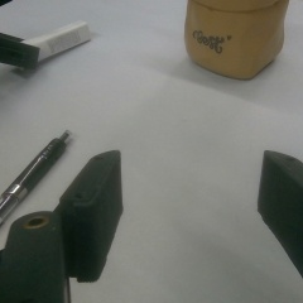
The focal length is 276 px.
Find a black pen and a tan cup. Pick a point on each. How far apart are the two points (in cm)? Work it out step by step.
Black pen: at (19, 186), depth ≈ 17.8 cm
Tan cup: at (234, 38), depth ≈ 20.7 cm
Difference across the image ≈ 18.3 cm
Depth difference = 20.7 - 17.8 = 2.9 cm
Total distance = sqrt(difference across the image^2 + depth difference^2) = sqrt(18.3^2 + 2.9^2) = 18.5 cm
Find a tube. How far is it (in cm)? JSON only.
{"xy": [65, 38], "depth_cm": 31.2}
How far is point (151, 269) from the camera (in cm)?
14.1
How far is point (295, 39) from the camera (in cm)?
26.9
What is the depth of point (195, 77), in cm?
24.8
